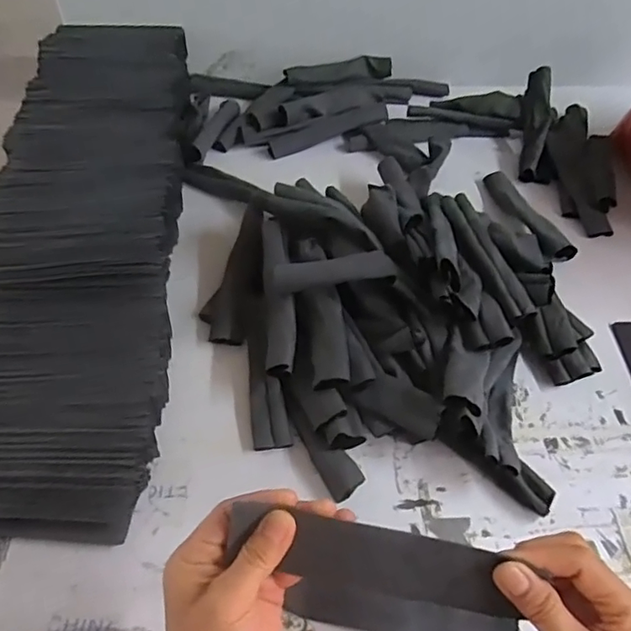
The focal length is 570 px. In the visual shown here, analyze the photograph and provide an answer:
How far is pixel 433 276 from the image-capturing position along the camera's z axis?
577mm

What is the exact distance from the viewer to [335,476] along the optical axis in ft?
1.682

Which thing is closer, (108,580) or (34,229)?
(108,580)

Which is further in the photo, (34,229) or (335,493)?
(34,229)

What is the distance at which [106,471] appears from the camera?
0.471 m

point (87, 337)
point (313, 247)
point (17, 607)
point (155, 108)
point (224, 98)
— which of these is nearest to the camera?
point (17, 607)

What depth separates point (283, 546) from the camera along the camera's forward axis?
0.329 metres

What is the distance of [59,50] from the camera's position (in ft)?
2.708

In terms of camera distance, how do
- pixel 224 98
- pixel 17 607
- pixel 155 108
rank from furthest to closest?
pixel 224 98 → pixel 155 108 → pixel 17 607

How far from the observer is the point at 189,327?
0.631m

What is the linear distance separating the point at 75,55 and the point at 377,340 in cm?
62.8

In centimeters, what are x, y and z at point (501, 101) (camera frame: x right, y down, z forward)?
(28.0, -32.2, 85.1)

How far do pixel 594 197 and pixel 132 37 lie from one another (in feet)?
2.311

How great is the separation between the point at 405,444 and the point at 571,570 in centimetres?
23.7

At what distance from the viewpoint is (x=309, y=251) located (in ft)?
2.033

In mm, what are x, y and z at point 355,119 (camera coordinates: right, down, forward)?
(61, -300, 863)

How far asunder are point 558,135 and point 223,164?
485 millimetres

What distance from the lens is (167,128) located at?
68.8 centimetres

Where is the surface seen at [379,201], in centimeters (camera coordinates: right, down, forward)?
(7.0, -12.4, 61.7)

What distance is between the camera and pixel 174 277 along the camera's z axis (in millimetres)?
683

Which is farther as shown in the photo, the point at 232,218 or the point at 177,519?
the point at 232,218

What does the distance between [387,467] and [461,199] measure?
338 mm

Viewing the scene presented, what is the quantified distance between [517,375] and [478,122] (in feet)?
1.449
